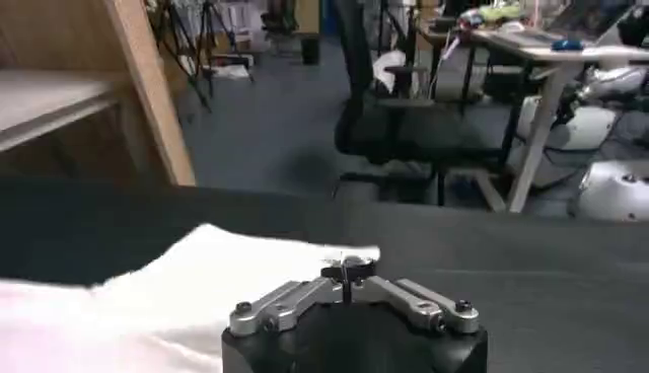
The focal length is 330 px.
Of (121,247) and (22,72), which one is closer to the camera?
(121,247)

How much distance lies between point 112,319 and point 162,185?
0.697ft

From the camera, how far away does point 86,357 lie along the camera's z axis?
217 mm

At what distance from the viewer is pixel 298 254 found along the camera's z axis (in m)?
0.297

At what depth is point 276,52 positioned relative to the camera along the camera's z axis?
18.259ft

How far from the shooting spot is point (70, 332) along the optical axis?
229mm

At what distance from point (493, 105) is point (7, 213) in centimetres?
355.5

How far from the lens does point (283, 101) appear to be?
3504 millimetres

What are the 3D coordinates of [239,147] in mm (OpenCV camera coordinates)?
(-676, -335, 2565)

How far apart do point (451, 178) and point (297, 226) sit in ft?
6.251

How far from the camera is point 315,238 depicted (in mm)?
324

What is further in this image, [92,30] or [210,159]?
[210,159]

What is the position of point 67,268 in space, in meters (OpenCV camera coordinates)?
(-0.236, 0.070, 0.296)

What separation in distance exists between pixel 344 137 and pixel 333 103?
2092 millimetres

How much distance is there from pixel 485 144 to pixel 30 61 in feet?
8.502

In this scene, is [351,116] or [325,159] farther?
[325,159]

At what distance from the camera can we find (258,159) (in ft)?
7.866

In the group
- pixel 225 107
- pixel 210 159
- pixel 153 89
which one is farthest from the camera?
pixel 225 107

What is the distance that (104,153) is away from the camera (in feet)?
3.630

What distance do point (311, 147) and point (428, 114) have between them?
3.819ft

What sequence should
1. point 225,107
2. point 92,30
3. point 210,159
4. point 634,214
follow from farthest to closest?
1. point 225,107
2. point 210,159
3. point 634,214
4. point 92,30

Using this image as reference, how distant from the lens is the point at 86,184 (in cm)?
42.6

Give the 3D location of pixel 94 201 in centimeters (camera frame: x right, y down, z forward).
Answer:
(-27.7, 1.3, 39.1)
